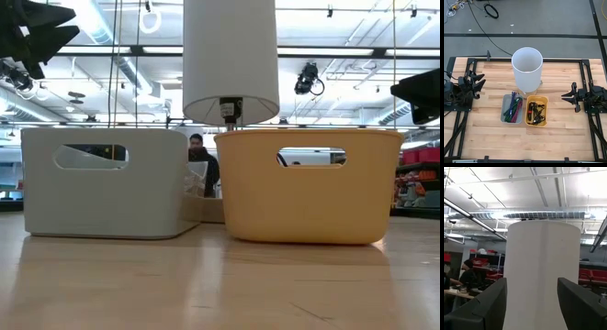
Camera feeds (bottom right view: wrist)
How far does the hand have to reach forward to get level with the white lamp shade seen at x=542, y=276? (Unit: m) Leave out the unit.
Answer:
0.157
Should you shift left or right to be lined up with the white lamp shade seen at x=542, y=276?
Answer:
right
